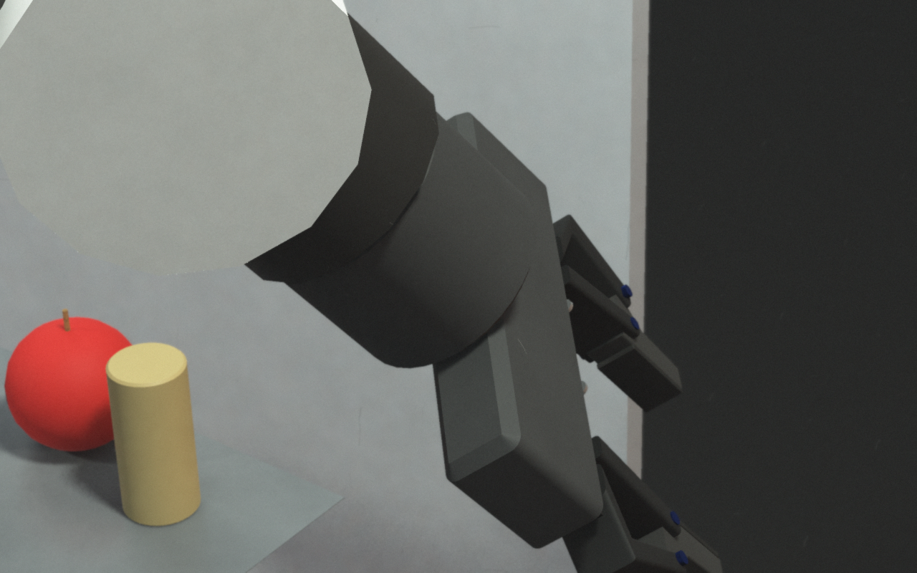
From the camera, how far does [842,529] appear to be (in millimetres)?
2397

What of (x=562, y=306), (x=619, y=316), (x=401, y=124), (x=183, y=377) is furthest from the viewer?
(x=183, y=377)

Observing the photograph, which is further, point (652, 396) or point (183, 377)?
point (183, 377)

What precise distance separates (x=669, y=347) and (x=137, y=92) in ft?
7.130

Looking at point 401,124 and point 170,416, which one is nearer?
point 401,124

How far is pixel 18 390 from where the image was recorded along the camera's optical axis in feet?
3.341

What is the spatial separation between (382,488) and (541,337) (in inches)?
33.20

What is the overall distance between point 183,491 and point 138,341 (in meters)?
0.588

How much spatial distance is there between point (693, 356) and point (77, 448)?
1715mm

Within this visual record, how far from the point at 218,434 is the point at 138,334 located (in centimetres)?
8.6

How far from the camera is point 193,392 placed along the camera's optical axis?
5.127ft

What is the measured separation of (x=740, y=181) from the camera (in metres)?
3.046

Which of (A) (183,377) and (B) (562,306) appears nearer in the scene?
(B) (562,306)

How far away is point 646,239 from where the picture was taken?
2922 millimetres

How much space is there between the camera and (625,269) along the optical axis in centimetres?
132.7

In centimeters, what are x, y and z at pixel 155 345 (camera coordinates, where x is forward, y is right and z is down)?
(98.3, -12.7, 2.5)

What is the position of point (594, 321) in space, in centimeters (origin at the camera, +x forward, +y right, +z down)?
(75.0, 4.4, 1.1)

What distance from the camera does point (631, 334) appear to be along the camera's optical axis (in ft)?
2.492

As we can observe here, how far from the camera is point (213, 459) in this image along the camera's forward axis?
1.036 m

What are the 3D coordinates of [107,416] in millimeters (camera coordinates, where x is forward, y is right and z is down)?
(1020, -153, 57)

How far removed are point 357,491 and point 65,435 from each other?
20.56 inches

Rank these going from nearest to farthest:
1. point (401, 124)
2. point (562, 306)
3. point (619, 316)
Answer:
point (401, 124) < point (562, 306) < point (619, 316)

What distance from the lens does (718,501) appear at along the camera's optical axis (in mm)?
2445
